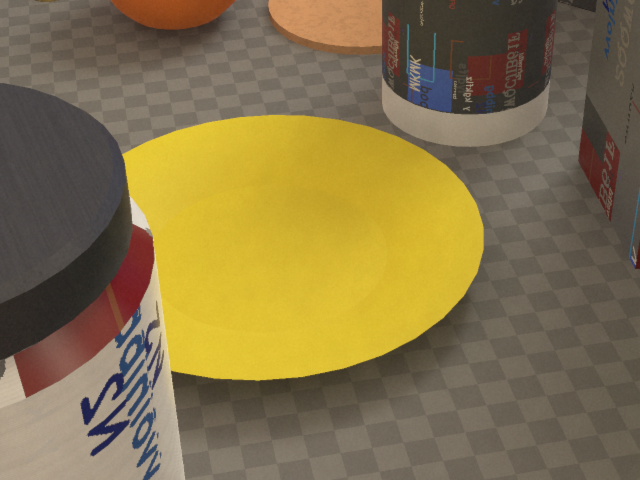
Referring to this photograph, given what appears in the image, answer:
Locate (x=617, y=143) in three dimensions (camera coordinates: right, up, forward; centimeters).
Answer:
(10.4, 3.4, 44.6)

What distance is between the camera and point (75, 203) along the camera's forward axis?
0.719 ft

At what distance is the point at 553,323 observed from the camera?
16.56 inches

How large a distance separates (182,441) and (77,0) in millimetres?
301

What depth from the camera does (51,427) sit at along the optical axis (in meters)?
0.217

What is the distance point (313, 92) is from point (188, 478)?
21.8 cm

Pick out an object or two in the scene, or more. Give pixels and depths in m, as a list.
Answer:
- plate [299, 243]: 0.452 m

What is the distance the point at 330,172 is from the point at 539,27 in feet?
0.318

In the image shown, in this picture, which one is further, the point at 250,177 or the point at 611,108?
the point at 250,177

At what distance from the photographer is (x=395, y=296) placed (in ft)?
1.370

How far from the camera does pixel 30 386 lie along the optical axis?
0.211 meters

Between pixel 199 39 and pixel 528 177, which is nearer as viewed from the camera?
pixel 528 177

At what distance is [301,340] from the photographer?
1.318 feet

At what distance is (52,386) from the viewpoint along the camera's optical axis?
0.213m

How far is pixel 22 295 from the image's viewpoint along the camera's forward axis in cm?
20.4

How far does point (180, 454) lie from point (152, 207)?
20.5 cm

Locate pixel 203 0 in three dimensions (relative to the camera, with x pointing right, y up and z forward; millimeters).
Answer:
(-51, 105, 558)

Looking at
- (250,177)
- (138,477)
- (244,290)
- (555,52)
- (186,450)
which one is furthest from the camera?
(555,52)
